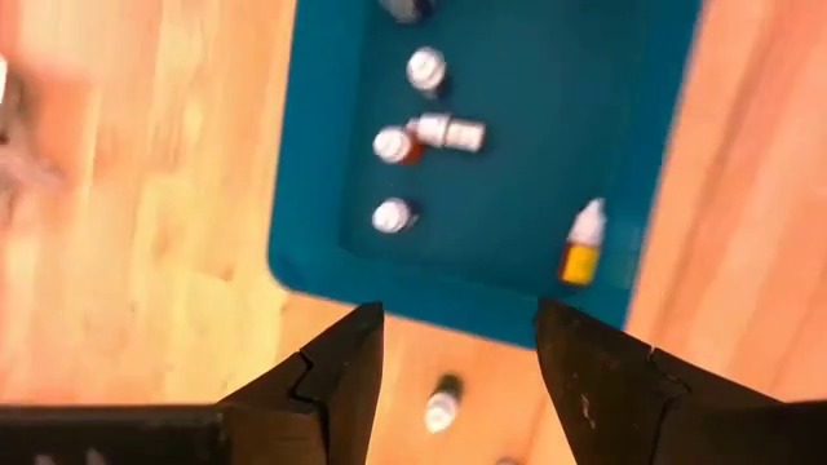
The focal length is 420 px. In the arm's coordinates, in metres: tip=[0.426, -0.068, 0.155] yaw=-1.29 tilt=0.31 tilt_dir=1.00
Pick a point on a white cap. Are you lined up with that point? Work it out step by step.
White cap: pixel (392, 141)
Where the gripper would land: (485, 237)
Error right in the image ≈ -0.051 m
Error up in the image ≈ 0.056 m
Image right, in the arm's axes = (cos(yaw), sin(yaw)) = (cos(-1.29), sin(-1.29)) = (0.277, -0.961)
Image up, in the arm's axes = (-sin(yaw), cos(yaw)) = (0.961, 0.277)
Move = error right × image right + error up × image up = -0.051 × (0.277, -0.961) + 0.056 × (0.961, 0.277) = (0.040, 0.065) m
Goal = tip + move = (0.426, -0.068) + (0.040, 0.065) = (0.466, -0.003) m
Distance to move = √(0.040² + 0.065²) = 0.076 m
Lined up (within 0.02 m)? 0.076 ≥ 0.02, so no
